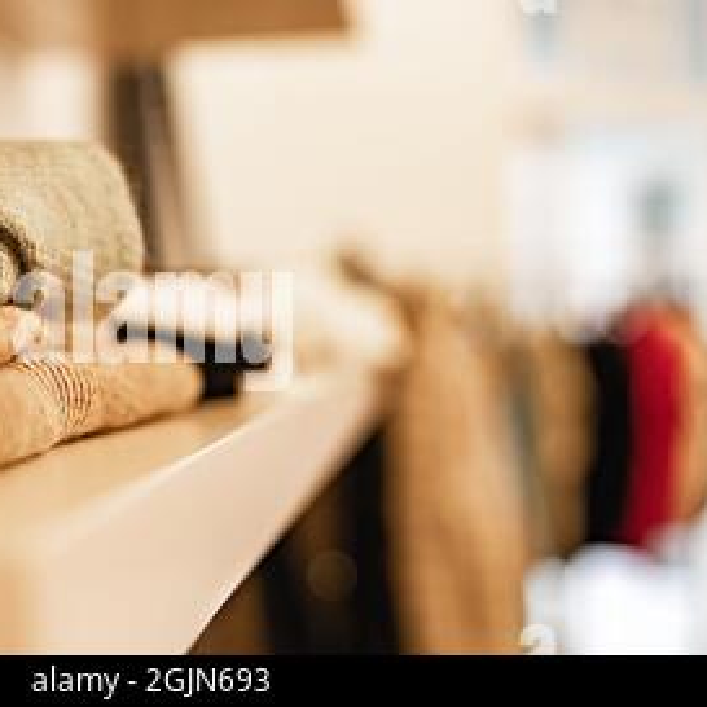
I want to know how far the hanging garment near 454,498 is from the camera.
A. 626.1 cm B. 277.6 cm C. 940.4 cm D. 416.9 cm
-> D
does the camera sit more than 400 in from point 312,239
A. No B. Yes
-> A
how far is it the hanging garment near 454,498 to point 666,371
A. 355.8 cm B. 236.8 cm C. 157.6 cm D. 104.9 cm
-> C
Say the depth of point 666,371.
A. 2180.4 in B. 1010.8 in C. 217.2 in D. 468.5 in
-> C
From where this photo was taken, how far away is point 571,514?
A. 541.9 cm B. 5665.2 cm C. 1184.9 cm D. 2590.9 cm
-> A
